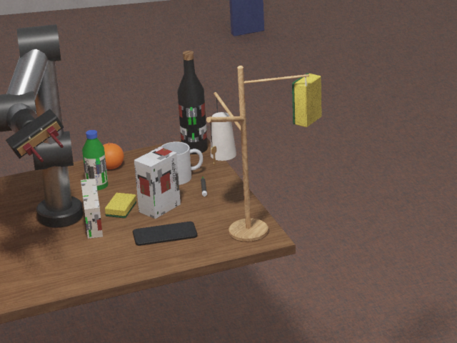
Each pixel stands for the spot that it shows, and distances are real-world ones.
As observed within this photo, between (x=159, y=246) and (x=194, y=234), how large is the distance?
0.10m

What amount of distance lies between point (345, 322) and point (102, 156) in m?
1.05

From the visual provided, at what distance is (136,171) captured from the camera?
347.4 centimetres

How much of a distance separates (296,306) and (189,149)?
2.825 ft

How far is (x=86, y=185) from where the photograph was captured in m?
3.50

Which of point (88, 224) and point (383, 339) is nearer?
point (88, 224)

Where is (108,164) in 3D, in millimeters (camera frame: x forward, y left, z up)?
(3727, 336, 19)

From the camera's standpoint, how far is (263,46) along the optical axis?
6.22 m

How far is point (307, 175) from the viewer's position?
5.07 metres

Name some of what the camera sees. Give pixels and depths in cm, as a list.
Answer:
- box (157, 182): 346.1 cm

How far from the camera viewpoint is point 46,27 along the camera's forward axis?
10.898 ft

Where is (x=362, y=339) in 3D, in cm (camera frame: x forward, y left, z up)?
(409.6, -41.4, -52.0)

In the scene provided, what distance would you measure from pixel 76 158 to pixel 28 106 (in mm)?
2075

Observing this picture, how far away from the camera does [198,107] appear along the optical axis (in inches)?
147.89

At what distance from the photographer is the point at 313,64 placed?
6.01 meters

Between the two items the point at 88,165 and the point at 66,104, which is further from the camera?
the point at 66,104

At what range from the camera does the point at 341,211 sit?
4.81 m

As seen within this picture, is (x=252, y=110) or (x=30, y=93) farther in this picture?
(x=252, y=110)
